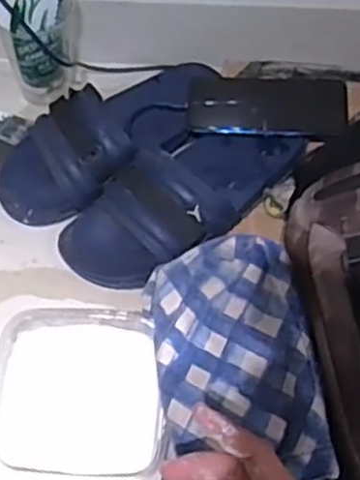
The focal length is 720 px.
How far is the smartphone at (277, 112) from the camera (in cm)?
78.4
